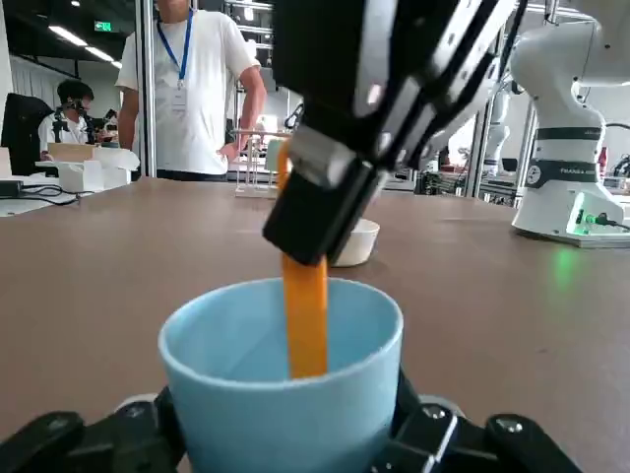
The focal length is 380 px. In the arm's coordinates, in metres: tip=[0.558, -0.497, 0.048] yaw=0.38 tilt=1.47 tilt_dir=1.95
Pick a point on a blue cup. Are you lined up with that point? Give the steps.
Blue cup: pixel (281, 394)
Going straight down, the gripper lands at: (292, 471)
Offset right in the picture ~ -0.001 m
Offset up in the picture ~ -0.066 m (as if seen from straight overhead; perspective puts the point's pixel above the landing spot)
Picture right, in the arm's axes = (cos(yaw), sin(yaw)) = (cos(0.38), sin(0.38)) = (0.929, 0.371)
Picture up, in the arm's axes = (-sin(yaw), cos(yaw)) = (-0.371, 0.929)
Move = offset right * picture right + offset up * picture up = -0.001 * (0.929, 0.371) + (-0.066) * (-0.371, 0.929) = (0.024, -0.062) m
New position = tip + move = (0.558, -0.497) + (0.024, -0.062) = (0.582, -0.559) m
Distance to move = sqrt(0.024**2 + (-0.062)**2) = 0.066 m
Lined up (within 0.02 m)? 0.066 >= 0.02, so no
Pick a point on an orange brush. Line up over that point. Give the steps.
Orange brush: pixel (304, 315)
Going straight down, the gripper lands at: (292, 471)
Offset right in the picture ~ 0.003 m
Offset up in the picture ~ -0.017 m (as if seen from straight overhead; perspective puts the point's pixel above the landing spot)
Picture right, in the arm's axes = (cos(yaw), sin(yaw)) = (cos(0.38), sin(0.38)) = (0.929, 0.371)
Picture up, in the arm's axes = (-sin(yaw), cos(yaw)) = (-0.371, 0.929)
Move = offset right * picture right + offset up * picture up = 0.003 * (0.929, 0.371) + (-0.017) * (-0.371, 0.929) = (0.009, -0.015) m
New position = tip + move = (0.558, -0.497) + (0.009, -0.015) = (0.567, -0.512) m
Distance to move = sqrt(0.009**2 + (-0.015)**2) = 0.017 m
Already lined up (within 0.02 m)? 0.017 < 0.02, so yes
